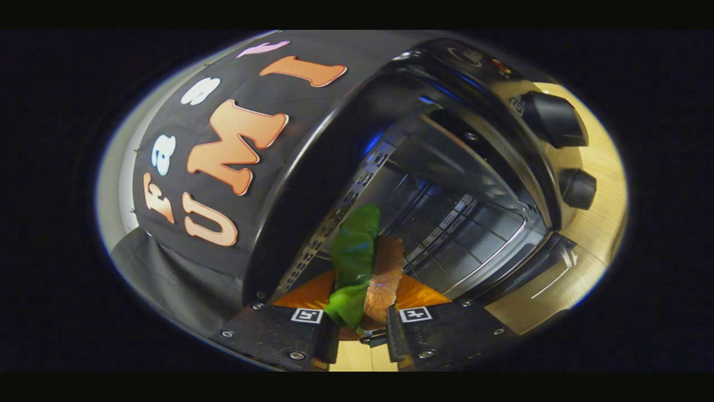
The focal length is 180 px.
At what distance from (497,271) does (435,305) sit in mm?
101

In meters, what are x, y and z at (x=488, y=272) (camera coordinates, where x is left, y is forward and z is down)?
(-0.117, 0.129, 0.068)

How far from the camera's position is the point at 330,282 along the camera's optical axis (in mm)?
107

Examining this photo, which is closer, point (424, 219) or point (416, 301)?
point (416, 301)

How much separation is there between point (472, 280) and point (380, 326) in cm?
11.7

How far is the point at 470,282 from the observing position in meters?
0.144

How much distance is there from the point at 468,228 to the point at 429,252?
0.072m

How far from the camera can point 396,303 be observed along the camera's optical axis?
0.083 metres

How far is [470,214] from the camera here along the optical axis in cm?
19.9

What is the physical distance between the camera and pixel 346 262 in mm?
102

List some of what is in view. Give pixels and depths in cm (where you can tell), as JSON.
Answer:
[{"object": "toy sandwich", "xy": [367, 274], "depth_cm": 9.7}, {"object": "light wooden table", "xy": [597, 168]}, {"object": "black toaster oven", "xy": [312, 184]}]

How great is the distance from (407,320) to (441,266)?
0.174m

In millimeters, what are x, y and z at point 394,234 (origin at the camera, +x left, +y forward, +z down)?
(-60, 330, 56)

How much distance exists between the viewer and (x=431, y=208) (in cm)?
26.9

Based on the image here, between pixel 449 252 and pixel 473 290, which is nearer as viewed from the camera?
pixel 473 290

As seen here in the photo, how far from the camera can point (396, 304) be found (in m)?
0.083

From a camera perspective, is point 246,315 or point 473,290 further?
point 473,290

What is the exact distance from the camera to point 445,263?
8.16 inches
